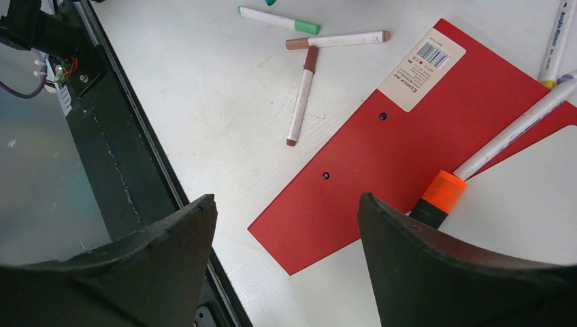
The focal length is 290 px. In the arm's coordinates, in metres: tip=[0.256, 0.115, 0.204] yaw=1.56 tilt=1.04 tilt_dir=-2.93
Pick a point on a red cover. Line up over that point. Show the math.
Red cover: pixel (383, 157)
Where the gripper would land: (347, 201)
Offset right in the image ≈ 0.039 m
Offset up in the image ≈ 0.045 m
Image right, in the arm's axes = (cos(yaw), sin(yaw)) = (cos(1.56), sin(1.56)) = (0.011, 1.000)
Image up, in the arm's axes = (-sin(yaw), cos(yaw)) = (-1.000, 0.011)
Move = offset right × image right + offset up × image up = 0.039 × (0.011, 1.000) + 0.045 × (-1.000, 0.011) = (-0.045, 0.039) m
Goal = tip + move = (0.256, 0.115) + (-0.045, 0.039) = (0.211, 0.154) m
Distance to move = √((-0.045)² + 0.039²) = 0.060 m
Lined up already (within 0.02 m)? 0.060 ≥ 0.02, so no
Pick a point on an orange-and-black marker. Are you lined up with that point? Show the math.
Orange-and-black marker: pixel (441, 195)
Where the gripper would land: (347, 201)
Offset right in the image ≈ 0.089 m
Offset up in the image ≈ 0.005 m
Image right, in the arm's axes = (cos(yaw), sin(yaw)) = (cos(1.56), sin(1.56)) = (0.011, 1.000)
Image up, in the arm's axes = (-sin(yaw), cos(yaw)) = (-1.000, 0.011)
Move = offset right × image right + offset up × image up = 0.089 × (0.011, 1.000) + 0.005 × (-1.000, 0.011) = (-0.004, 0.089) m
Goal = tip + move = (0.256, 0.115) + (-0.004, 0.089) = (0.252, 0.204) m
Distance to move = √((-0.004)² + 0.089²) = 0.089 m
Lined up (within 0.02 m)? 0.089 ≥ 0.02, so no
